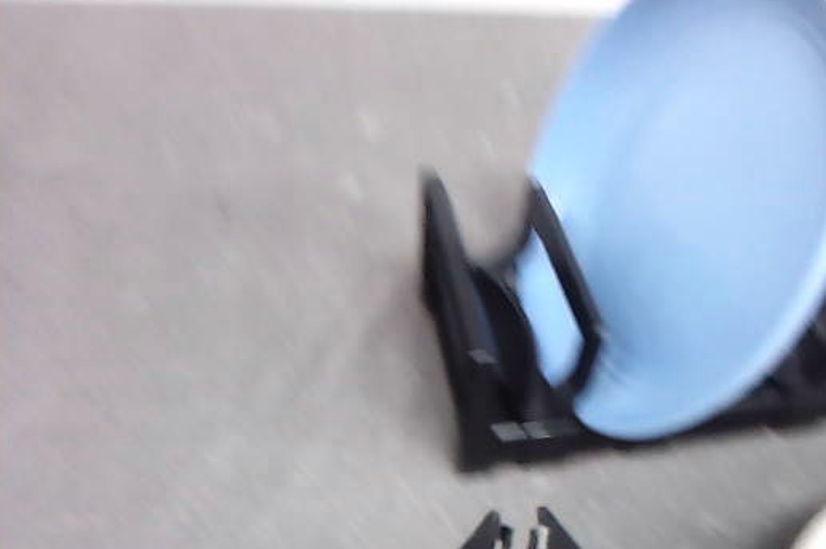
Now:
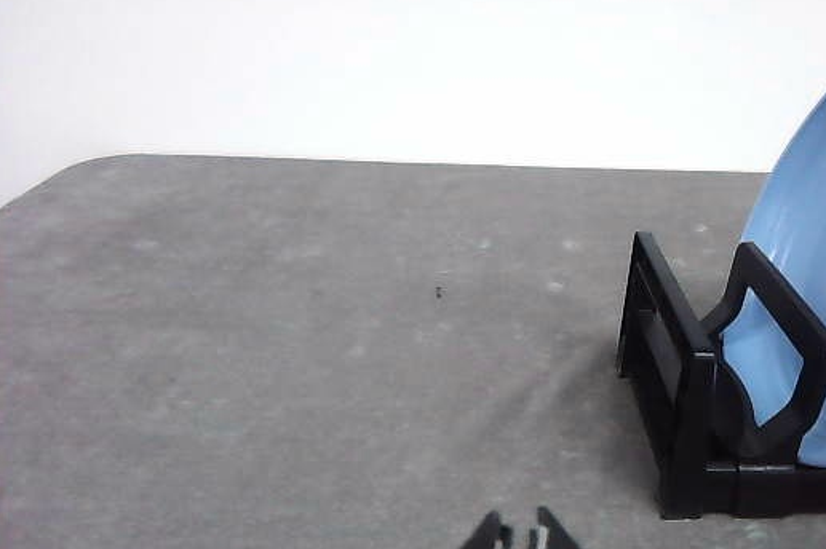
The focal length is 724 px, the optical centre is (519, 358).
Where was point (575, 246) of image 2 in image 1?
[374, 124]
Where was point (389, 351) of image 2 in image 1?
[170, 298]
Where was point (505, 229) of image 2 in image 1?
[294, 101]
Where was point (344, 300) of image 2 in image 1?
[109, 225]
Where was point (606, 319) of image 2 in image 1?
[408, 236]
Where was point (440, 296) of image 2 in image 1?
[223, 209]
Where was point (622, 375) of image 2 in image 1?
[423, 311]
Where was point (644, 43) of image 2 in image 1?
out of view
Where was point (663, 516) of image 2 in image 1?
[459, 478]
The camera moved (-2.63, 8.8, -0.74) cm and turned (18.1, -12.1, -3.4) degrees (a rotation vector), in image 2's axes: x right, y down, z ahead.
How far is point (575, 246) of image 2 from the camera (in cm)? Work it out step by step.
Same point in image 1: (374, 124)
Lens distortion: small
With the camera's turn undone = (374, 124) rotated by (-18.1, 12.1, 3.4) degrees = (540, 360)
Disparity in y = 360 - 246 = 114 px
Pixels from centre = 360 - 358 = 2 px
Depth = (focal length · move down - pixels from centre · move ahead) / disparity = (724 · 8.8 - 2 · (-0.74)) / 114 = (6371.2 - (-1.48)) / 114 = 6372.68 / 114 = 55.9 cm
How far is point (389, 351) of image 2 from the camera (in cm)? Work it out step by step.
Same point in image 1: (170, 298)
Lens distortion: small
With the camera's turn undone = (170, 298) rotated by (-18.1, 12.1, 3.4) degrees = (337, 511)
Disparity in y = 511 - 351 = 160 px
Pixels from centre = 511 - 358 = 153 px
Depth = (focal length · move down - pixels from centre · move ahead) / disparity = (724 · 8.8 - 153 · (-0.74)) / 160 = (6371.2 - (-113.22)) / 160 = 6484.42 / 160 = 40.5 cm
